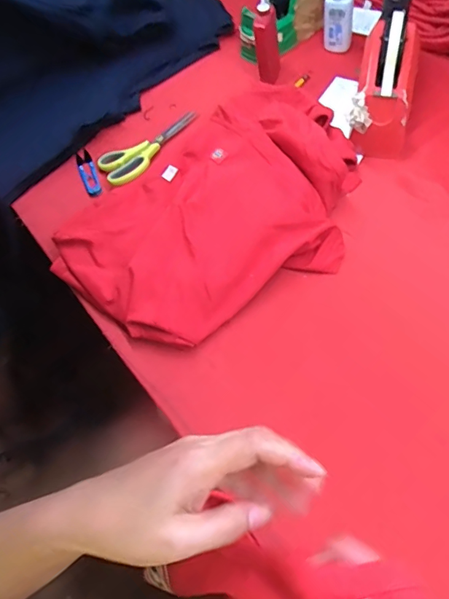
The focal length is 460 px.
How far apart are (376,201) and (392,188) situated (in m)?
0.031

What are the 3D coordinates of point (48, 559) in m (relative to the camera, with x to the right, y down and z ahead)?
(-0.105, 0.156, 0.283)

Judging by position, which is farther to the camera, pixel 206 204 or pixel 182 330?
pixel 206 204

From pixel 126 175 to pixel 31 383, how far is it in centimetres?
102.6

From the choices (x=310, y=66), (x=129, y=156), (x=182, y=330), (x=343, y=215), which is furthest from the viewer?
(x=310, y=66)

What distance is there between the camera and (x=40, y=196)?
724 millimetres

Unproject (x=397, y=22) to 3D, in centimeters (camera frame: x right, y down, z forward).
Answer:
(22.6, -36.1, 58.6)

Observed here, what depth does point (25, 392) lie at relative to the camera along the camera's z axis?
1460mm

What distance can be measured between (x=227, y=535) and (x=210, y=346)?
0.277 meters

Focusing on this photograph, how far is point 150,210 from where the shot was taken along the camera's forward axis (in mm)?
619

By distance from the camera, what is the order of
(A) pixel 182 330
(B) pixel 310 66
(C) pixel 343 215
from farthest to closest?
(B) pixel 310 66 > (C) pixel 343 215 > (A) pixel 182 330

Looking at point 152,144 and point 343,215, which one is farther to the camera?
point 152,144

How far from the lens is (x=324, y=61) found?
30.23 inches

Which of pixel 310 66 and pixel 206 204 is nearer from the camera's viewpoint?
pixel 206 204

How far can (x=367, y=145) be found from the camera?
2.033ft

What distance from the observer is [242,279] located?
1.760 ft

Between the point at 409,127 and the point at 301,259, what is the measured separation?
0.918ft

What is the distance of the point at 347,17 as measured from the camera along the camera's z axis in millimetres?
719

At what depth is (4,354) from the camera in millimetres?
826

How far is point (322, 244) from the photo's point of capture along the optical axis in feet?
1.813

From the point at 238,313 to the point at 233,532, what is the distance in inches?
11.56

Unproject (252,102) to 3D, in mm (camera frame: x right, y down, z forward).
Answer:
(40, -280, 651)

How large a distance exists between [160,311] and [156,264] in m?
0.060
